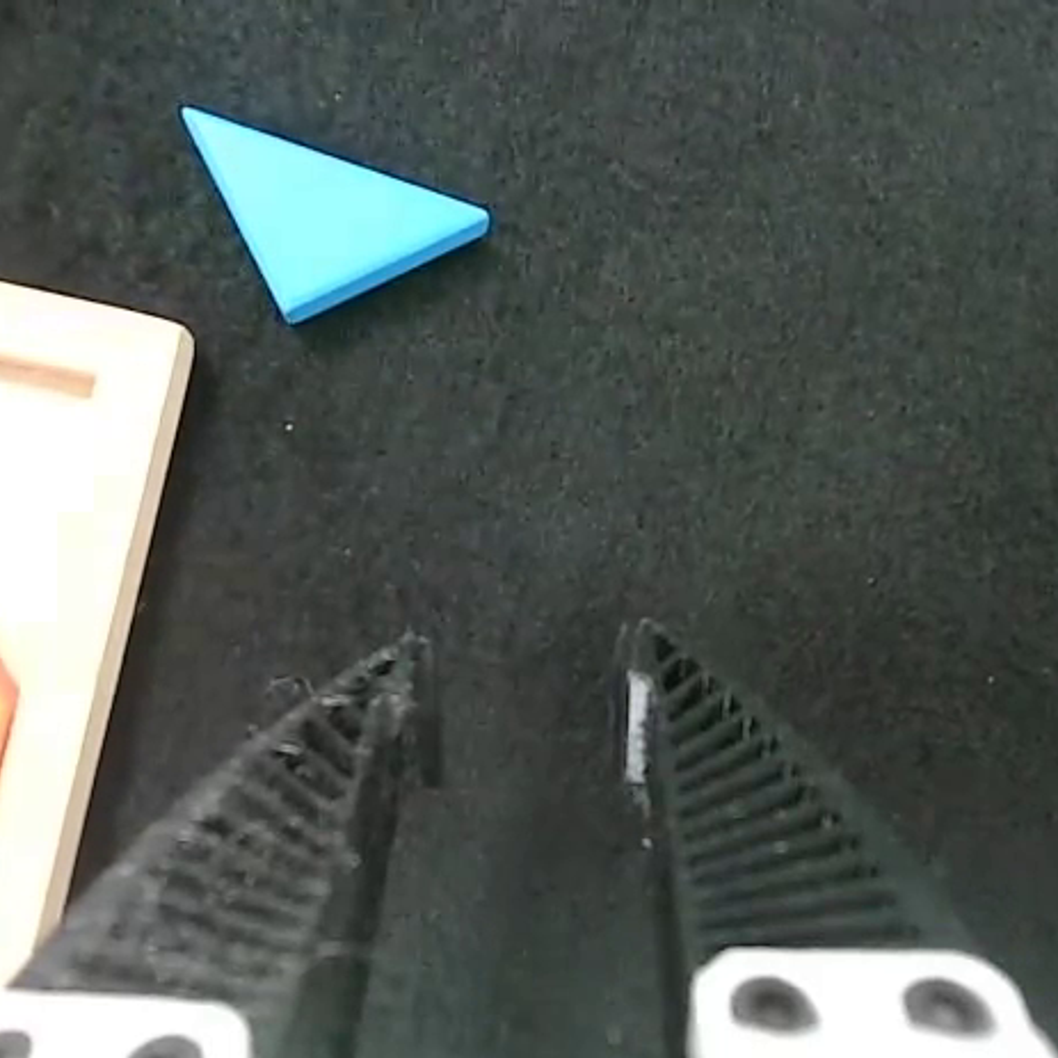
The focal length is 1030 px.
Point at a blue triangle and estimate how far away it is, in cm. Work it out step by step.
Position in the image: (330, 222)
Edge pixels: (283, 319), (339, 157)
Apparent size = √((339 - 283)² + (319 - 157)²) = 171 px
True size ≈ 2.6 cm
Distance from the camera = focal length × true size / apparent size = 1030 × 2.6 / 171 = 15.7 cm
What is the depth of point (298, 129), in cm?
16.3
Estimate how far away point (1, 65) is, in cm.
16.0
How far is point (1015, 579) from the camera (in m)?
0.17
